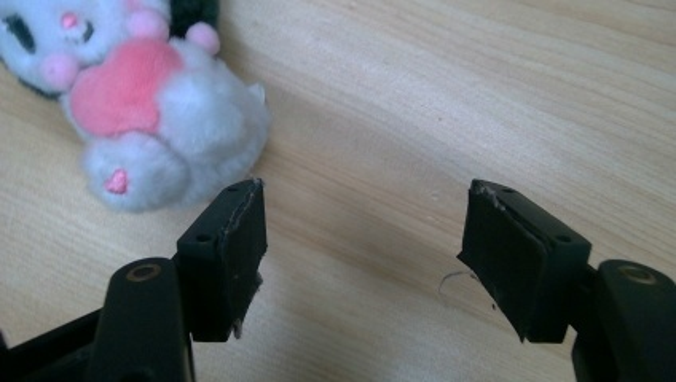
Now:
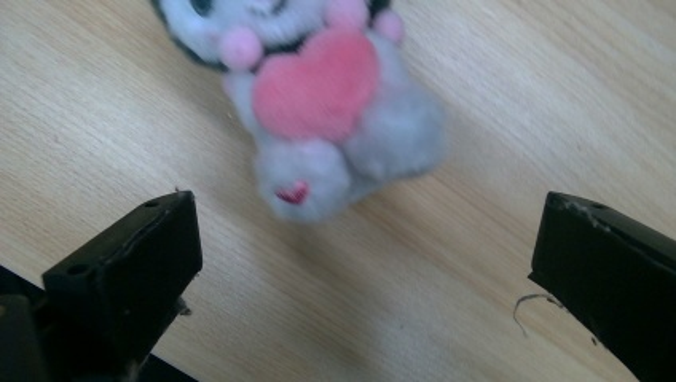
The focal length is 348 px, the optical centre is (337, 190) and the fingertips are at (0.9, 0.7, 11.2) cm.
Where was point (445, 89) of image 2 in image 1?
[303, 92]
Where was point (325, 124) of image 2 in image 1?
[128, 115]
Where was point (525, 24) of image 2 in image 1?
[360, 24]
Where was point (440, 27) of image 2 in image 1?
[288, 41]
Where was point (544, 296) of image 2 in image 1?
[466, 273]
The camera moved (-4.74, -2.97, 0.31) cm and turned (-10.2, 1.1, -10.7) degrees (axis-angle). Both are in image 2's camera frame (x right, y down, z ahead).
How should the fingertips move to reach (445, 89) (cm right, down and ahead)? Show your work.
In image 1: (303, 92)
Lens distortion: small
Corrected for the turn = (303, 92) rotated by (10.2, -1.1, 10.7) degrees = (320, 15)
Shift in x = 320 - 445 = -125 px
Pixels from centre = 320 - 337 = -17 px
Depth = (focal length * move right - pixels from centre * move ahead) / shift = (348 * (-4.74) - (-17) * 0.31) / (-125) = (-1649.52 - (-5.27)) / (-125) = -1644.25 / (-125) = 13.2 cm
Right of the camera = (x - centre x) * depth / focal length = (445 - 337) * 13.2 / 348 = 4.1 cm
Down from the camera = (y - centre y) * depth / focal length = (89 - 190) * 13.2 / 348 = -3.8 cm
Offset = (right, down, depth) - fingertips = (4.1, -3.8, 13.2) - (0.9, 0.7, 11.2) = (3.2, -4.5, 2.0) cm
Between the fingers? no
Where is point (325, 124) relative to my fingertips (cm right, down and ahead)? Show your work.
In image 1: (128, 115)
Lens distortion: small
Corrected for the turn = (128, 115) rotated by (10.2, -1.1, 10.7) degrees = (129, 3)
Shift in x = 129 - 325 = -196 px
Pixels from centre = 129 - 337 = -208 px
Depth = (focal length * move right - pixels from centre * move ahead) / shift = (348 * (-4.74) - (-208) * 0.31) / (-196) = (-1649.52 - (-64.48)) / (-196) = -1585.04 / (-196) = 8.1 cm
Right of the camera = (x - centre x) * depth / focal length = (325 - 337) * 8.1 / 348 = -0.3 cm
Down from the camera = (y - centre y) * depth / focal length = (124 - 190) * 8.1 / 348 = -1.5 cm
Offset = (right, down, depth) - fingertips = (-0.3, -1.5, 8.1) - (0.9, 0.7, 11.2) = (-1.2, -2.2, -3.1) cm
Between the fingers? no
